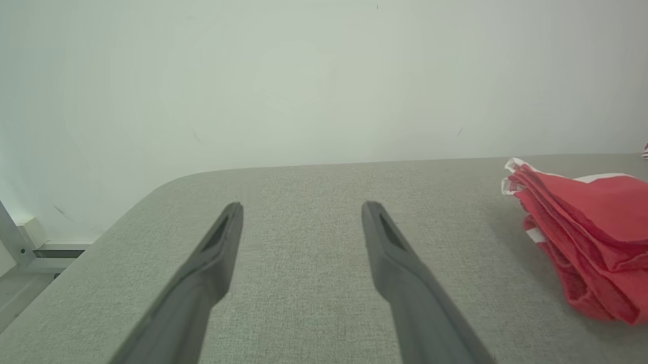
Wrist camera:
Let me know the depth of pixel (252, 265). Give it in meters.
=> The camera is 0.287 m from pixel (252, 265).
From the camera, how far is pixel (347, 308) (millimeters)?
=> Looks like 242 mm.
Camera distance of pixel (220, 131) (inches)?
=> Close to 26.7 in.
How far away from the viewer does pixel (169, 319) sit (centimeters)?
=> Roughly 6.0 cm.
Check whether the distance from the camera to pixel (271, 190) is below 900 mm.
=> yes
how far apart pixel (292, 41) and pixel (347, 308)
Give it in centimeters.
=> It comes to 53.8 cm.
